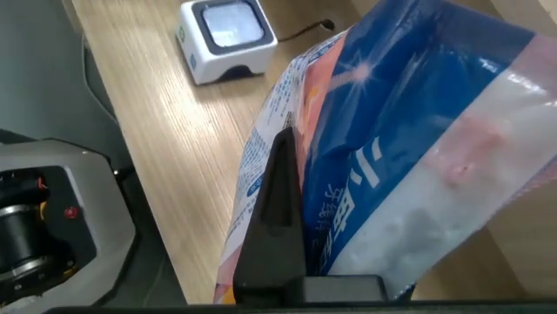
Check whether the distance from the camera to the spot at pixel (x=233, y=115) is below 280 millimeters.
no
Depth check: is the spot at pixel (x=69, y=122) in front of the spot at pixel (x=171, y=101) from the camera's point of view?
no
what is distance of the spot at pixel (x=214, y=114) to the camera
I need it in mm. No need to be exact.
375 millimeters
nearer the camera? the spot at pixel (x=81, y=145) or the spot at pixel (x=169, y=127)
the spot at pixel (x=169, y=127)
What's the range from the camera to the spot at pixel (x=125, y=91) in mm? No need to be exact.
339 millimeters
